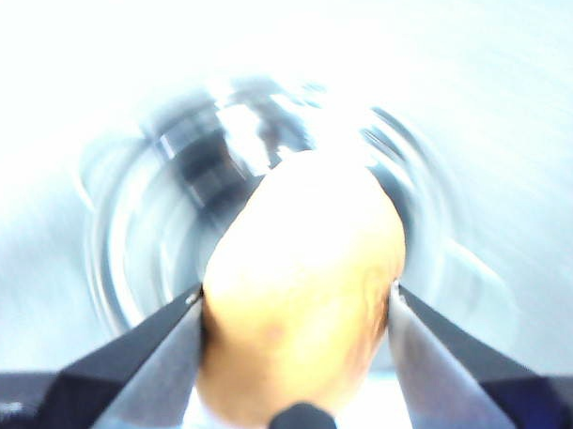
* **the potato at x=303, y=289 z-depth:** 103 millimetres
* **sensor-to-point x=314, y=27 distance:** 521 millimetres
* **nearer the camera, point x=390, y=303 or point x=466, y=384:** point x=466, y=384
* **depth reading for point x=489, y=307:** 388 millimetres
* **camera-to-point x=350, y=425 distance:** 351 millimetres
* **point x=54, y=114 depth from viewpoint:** 480 millimetres
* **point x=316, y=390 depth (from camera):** 103 millimetres
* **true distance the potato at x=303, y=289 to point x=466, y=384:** 40 millimetres
